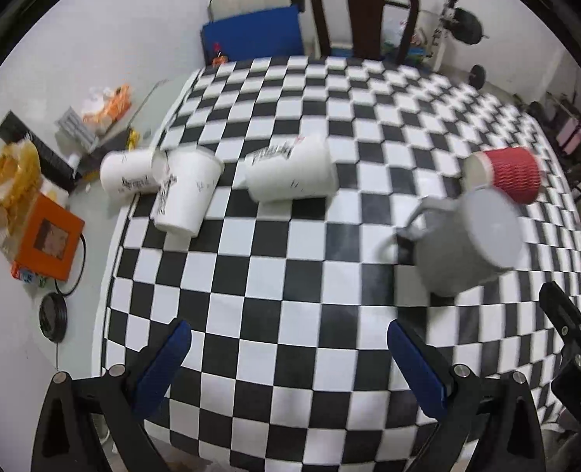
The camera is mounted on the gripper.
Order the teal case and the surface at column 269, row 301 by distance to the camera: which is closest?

This image doesn't seem to have a teal case in it.

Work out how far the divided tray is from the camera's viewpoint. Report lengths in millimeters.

This image doesn't seem to have a divided tray in it.

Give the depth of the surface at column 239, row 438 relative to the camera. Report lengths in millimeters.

169 millimeters, roughly.

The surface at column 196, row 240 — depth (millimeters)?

It's 256 millimeters away.

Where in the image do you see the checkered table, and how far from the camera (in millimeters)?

column 286, row 282, 228 millimeters

